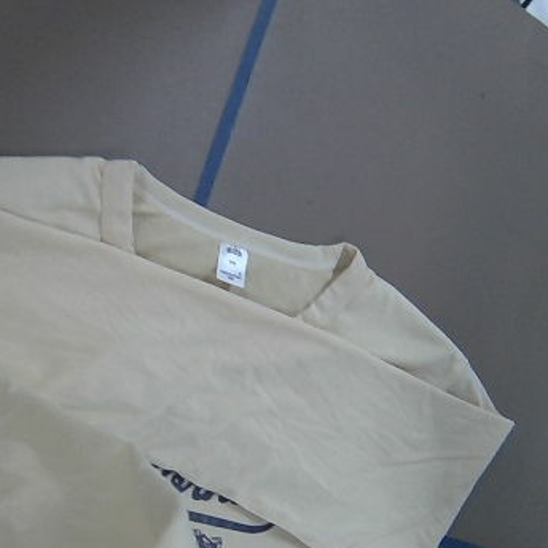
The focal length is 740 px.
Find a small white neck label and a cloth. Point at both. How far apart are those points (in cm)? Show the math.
Small white neck label: pixel (233, 260), depth ~ 46.6 cm
Cloth: pixel (320, 432), depth ~ 50.1 cm
Gap in the image plane ~ 12.7 cm
Depth gap = 50.1 - 46.6 = 3.5 cm
Straight-line distance = sqrt(gap in the image plane**2 + depth gap**2) = sqrt(12.7**2 + 3.5**2) = 13.2 cm
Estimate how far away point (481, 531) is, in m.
0.572
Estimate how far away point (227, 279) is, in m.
0.465
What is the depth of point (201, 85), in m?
0.449
